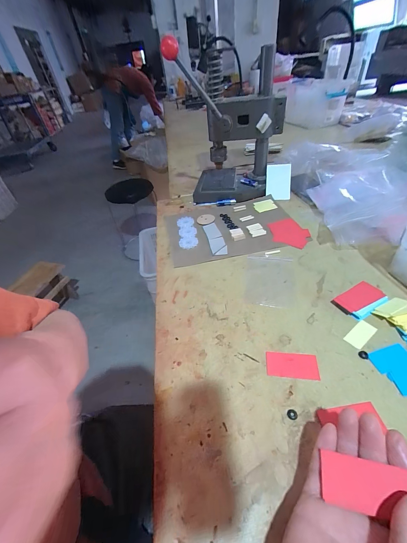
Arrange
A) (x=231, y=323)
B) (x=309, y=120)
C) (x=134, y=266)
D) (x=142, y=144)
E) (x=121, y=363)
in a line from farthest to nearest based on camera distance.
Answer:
(x=142, y=144) > (x=134, y=266) > (x=309, y=120) > (x=121, y=363) > (x=231, y=323)

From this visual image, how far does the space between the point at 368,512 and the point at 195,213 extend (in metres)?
0.544

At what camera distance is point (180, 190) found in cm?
71.5

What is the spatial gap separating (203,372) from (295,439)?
0.376 feet

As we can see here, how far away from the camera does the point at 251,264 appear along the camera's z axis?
43.1 centimetres

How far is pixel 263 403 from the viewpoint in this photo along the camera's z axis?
25.8 cm

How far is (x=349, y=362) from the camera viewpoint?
0.282 metres

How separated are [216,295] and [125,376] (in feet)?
2.907

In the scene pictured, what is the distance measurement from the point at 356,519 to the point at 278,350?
0.156m

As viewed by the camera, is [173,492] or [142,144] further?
[142,144]

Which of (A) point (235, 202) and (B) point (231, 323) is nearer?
(B) point (231, 323)

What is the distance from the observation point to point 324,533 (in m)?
0.161

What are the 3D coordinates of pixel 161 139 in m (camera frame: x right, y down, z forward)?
(-0.325, -1.020, 1.810)

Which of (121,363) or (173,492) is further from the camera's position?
(121,363)

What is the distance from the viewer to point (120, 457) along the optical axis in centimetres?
35.8

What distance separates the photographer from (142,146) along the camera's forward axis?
1989 millimetres

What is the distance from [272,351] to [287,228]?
28.7 centimetres

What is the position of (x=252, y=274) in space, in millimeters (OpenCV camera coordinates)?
(86, 5, 413)

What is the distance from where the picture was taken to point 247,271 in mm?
419

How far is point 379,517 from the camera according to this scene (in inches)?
6.27

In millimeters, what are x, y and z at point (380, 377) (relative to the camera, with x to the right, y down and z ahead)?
(202, 121, 267)

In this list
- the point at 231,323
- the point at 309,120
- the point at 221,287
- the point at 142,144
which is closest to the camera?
the point at 231,323

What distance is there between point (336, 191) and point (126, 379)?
1064 mm
